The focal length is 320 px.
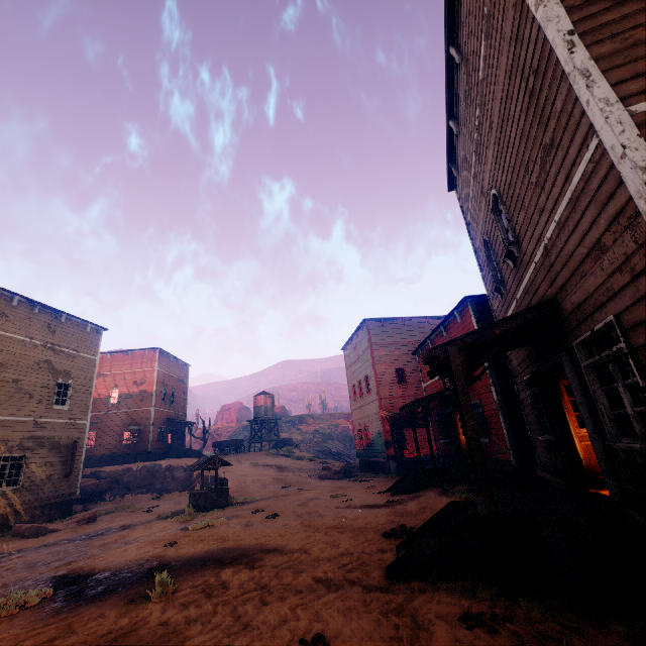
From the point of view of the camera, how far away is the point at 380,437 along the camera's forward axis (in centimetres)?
2308

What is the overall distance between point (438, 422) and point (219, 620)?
14908 mm

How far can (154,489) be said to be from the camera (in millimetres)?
22938

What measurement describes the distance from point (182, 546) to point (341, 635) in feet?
22.4

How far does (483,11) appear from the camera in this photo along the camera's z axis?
5746 mm

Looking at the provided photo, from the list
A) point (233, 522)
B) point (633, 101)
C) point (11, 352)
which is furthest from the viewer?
point (11, 352)

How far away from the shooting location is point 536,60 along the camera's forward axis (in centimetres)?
434

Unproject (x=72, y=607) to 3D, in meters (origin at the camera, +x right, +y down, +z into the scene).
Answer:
(-4.48, 5.08, 5.77)

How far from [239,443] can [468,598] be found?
1405 inches

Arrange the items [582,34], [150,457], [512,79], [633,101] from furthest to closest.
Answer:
1. [150,457]
2. [512,79]
3. [582,34]
4. [633,101]

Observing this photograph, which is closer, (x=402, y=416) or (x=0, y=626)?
(x=0, y=626)

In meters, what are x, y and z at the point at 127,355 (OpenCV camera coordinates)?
(-20.50, 3.44, 33.91)

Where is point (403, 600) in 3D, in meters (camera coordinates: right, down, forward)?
(1.20, 4.13, 4.82)

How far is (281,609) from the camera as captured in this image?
4906 millimetres

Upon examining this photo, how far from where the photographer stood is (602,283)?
398 centimetres

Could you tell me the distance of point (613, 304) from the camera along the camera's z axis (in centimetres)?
386

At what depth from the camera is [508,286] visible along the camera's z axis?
8164 mm

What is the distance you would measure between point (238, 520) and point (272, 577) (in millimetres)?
6150

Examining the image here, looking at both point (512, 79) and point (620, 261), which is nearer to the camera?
point (620, 261)

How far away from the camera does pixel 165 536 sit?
10.3 meters

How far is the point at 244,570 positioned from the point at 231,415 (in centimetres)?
6514

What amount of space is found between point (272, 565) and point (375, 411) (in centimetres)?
1769

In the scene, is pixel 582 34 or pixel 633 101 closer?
pixel 633 101
